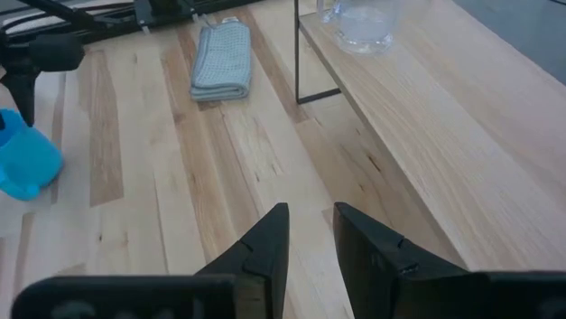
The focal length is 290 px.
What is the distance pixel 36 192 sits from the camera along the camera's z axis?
40.4 cm

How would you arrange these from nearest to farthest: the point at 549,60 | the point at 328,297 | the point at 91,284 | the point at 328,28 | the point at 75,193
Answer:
the point at 91,284
the point at 328,297
the point at 328,28
the point at 75,193
the point at 549,60

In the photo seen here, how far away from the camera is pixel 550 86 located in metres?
0.282

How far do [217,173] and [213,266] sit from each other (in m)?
0.365

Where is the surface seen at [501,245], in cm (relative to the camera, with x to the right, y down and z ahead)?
(15.0, 5.9, 20.0)

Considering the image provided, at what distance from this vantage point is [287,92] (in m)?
0.504

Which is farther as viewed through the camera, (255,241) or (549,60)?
(549,60)

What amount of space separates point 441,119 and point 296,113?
24.6cm

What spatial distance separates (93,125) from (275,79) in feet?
1.034

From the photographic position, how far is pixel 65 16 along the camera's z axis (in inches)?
22.28

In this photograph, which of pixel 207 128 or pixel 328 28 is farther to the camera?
pixel 207 128

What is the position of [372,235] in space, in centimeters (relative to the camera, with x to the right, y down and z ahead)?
(2.3, 2.0, 7.7)

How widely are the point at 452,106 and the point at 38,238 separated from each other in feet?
1.666

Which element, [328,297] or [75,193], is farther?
[75,193]

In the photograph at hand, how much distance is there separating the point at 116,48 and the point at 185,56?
15.7 centimetres

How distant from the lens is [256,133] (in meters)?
0.456

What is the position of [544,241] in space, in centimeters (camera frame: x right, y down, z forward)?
(18.0, 5.6, 19.9)

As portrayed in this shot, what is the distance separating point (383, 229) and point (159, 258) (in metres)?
0.339

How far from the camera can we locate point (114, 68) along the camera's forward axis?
0.565 meters

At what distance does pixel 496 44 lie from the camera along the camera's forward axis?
32.2cm

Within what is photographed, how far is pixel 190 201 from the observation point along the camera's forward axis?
39.4 cm

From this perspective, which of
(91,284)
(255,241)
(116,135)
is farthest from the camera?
(116,135)

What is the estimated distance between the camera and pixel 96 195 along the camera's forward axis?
1.332 feet
